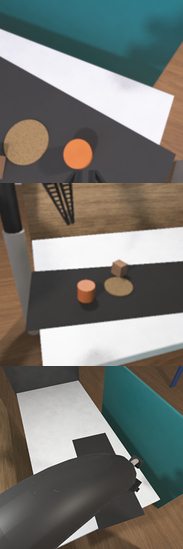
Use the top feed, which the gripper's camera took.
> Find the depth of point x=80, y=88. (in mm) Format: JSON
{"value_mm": 392}
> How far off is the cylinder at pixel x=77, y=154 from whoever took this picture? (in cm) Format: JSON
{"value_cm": 29.4}
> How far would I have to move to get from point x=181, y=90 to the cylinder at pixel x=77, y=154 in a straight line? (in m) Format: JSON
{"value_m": 0.991}
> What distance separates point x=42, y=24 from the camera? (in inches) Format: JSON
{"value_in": 35.5}
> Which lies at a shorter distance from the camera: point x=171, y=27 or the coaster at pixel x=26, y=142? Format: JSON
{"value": "coaster at pixel x=26, y=142"}
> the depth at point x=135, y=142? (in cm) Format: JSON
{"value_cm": 33.9}
